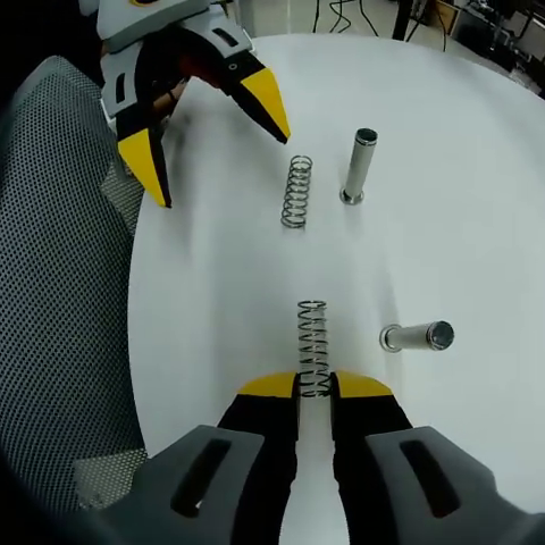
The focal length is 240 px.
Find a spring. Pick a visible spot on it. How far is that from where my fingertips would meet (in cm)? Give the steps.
Where the fingertips would meet: at (313, 380), depth ≈ 12.5 cm
Spring: at (315, 334), depth ≈ 13.4 cm
Forward = object depth - fingertip depth = 13.4 - 12.5 = 0.9 cm
Right of the fingertips ≈ 0.1 cm
Down from the fingertips ≈ -2.5 cm
Total distance = √(forward² + right² + down²) = √(0.9² + 0.1² + (-2.5)²) = 2.7 cm
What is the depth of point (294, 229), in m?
0.15
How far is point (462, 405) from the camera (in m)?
0.12
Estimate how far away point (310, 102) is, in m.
0.20
